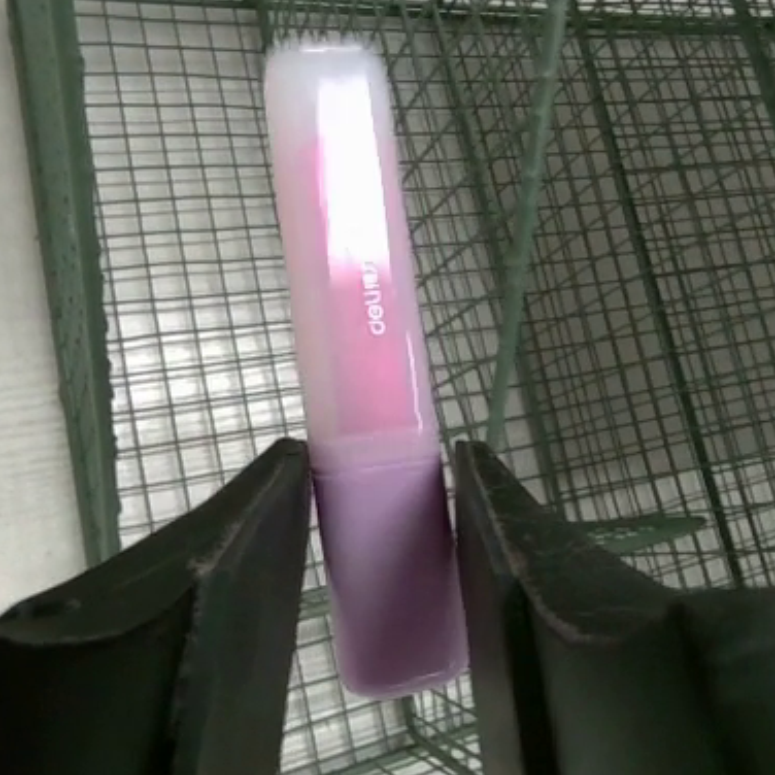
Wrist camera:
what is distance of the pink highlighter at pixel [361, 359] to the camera The pink highlighter at pixel [361, 359] sits about 13.7 cm away.
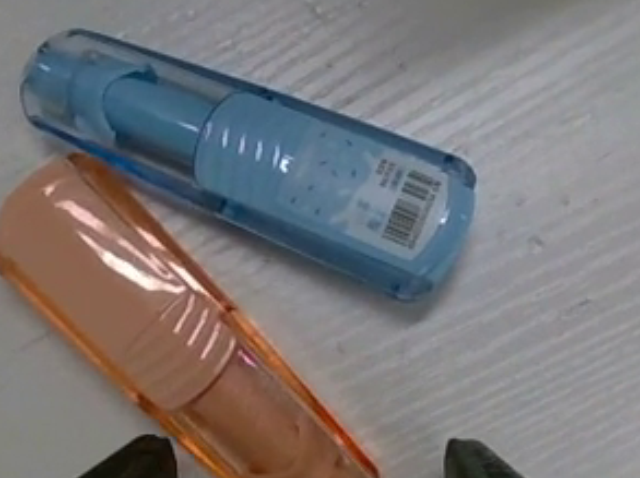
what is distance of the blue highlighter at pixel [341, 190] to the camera The blue highlighter at pixel [341, 190] sits about 14.7 cm away.
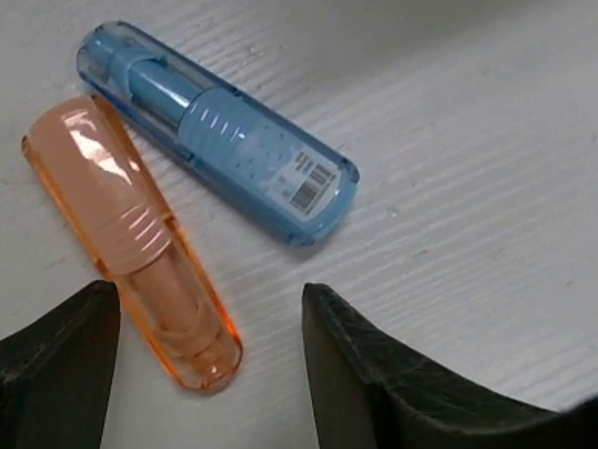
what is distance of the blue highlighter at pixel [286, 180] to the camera The blue highlighter at pixel [286, 180] sits about 15.5 cm away.
